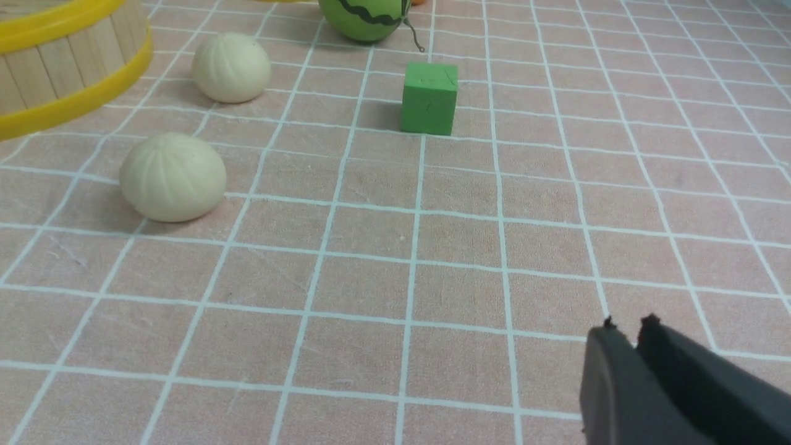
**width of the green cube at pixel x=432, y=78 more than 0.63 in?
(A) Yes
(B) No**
A

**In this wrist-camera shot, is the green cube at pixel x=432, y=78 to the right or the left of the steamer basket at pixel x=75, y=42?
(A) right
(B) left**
A

